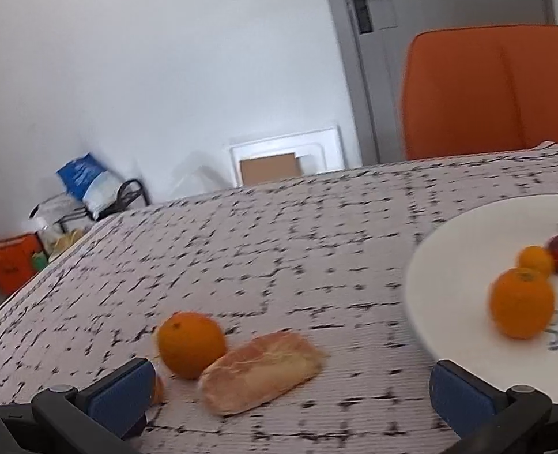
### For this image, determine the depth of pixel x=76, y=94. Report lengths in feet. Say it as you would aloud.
six feet

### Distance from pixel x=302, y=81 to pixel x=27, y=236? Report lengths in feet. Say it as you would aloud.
five feet

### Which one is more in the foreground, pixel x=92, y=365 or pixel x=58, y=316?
pixel x=92, y=365

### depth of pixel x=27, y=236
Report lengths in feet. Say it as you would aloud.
seven feet

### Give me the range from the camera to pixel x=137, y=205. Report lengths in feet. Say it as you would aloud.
six feet

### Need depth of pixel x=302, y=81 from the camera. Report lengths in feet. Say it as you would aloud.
five feet

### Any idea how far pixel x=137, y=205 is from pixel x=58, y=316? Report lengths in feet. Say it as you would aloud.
five feet

